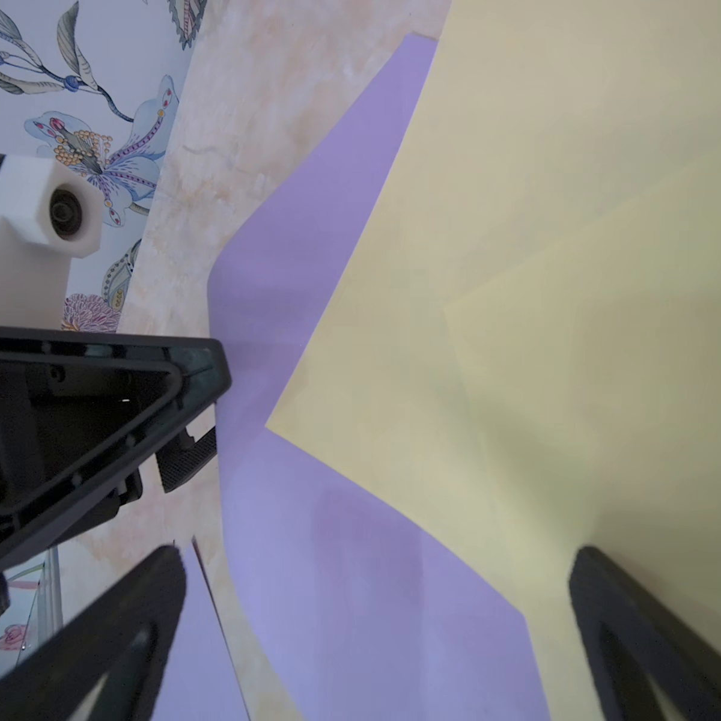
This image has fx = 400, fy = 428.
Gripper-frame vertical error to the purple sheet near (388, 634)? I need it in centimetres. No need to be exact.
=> 5 centimetres down
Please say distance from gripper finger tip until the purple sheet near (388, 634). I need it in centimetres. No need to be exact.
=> about 5 centimetres
